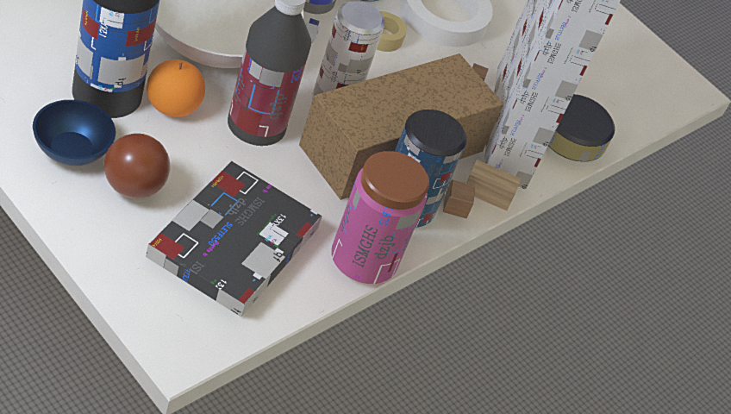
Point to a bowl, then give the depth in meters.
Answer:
(209, 28), 1.608 meters

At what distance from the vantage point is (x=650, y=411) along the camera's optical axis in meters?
2.370

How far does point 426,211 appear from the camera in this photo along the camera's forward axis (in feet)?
4.802

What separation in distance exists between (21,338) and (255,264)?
0.908 metres

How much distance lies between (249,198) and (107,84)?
193 mm

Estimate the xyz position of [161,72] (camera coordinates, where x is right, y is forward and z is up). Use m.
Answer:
(-0.218, 1.469, 0.144)

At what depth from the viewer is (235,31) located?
5.298ft

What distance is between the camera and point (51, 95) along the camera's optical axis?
148.1cm

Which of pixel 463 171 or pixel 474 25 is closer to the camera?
pixel 463 171

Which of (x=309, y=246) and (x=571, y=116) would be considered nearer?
(x=309, y=246)

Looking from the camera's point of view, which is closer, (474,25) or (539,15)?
(539,15)

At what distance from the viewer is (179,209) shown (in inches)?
55.92

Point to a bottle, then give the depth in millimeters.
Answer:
(270,74), 1429 millimeters

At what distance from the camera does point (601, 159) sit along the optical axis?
1.631 m

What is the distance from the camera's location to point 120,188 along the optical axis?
1.380 metres

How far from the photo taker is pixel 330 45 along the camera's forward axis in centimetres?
150.6

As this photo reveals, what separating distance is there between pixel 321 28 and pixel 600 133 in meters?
0.357

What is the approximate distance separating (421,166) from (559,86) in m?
0.197

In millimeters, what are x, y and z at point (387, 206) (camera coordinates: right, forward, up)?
(21, 1326, 0)
